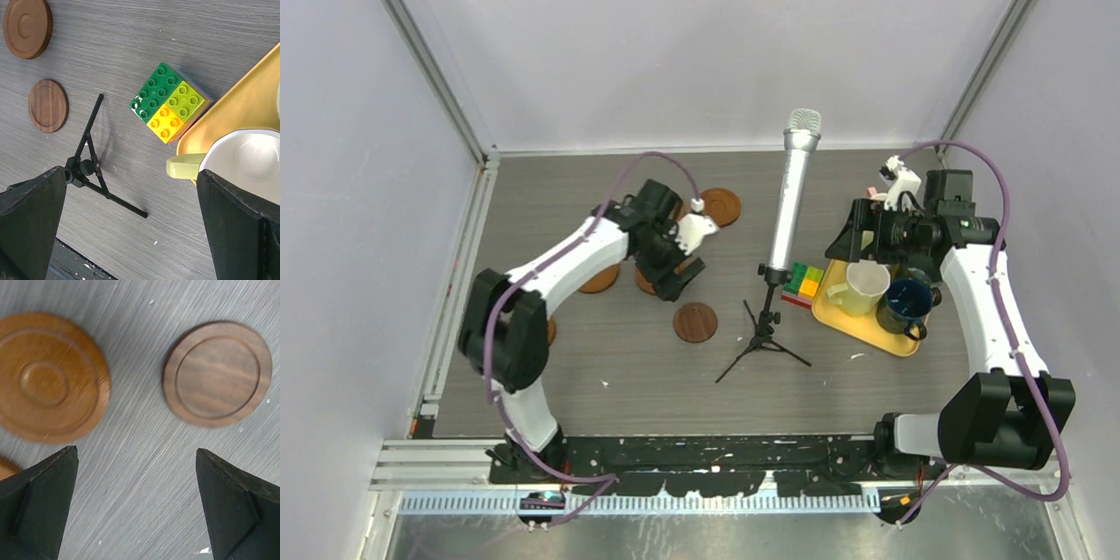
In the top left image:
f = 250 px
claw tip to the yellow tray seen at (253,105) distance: 0.20 meters
